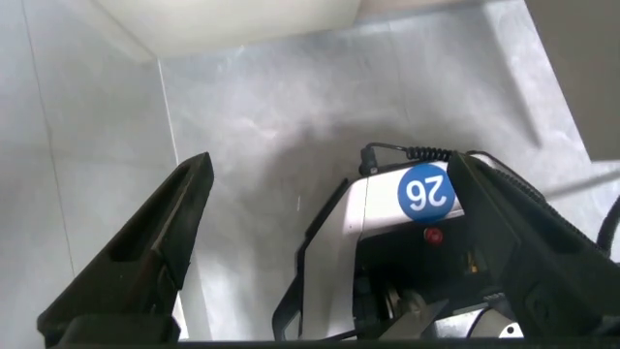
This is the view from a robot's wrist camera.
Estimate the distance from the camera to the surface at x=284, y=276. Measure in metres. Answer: Close to 0.762 m.
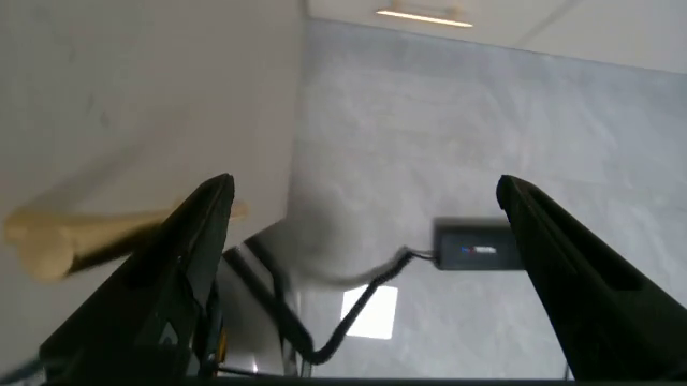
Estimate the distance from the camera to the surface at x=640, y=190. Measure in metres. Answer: Close to 0.820 m.
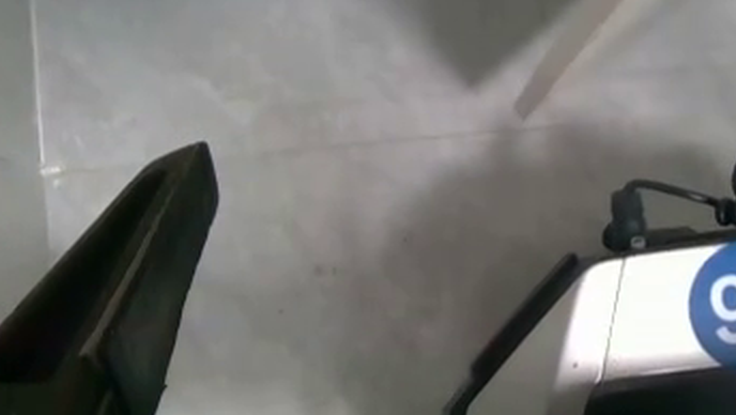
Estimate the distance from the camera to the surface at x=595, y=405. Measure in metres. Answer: Close to 0.496 m.
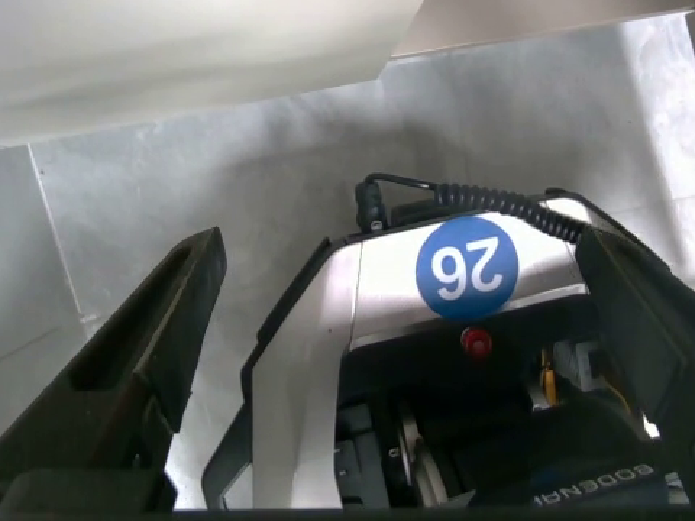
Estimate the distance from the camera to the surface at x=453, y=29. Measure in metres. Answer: Close to 0.494 m.
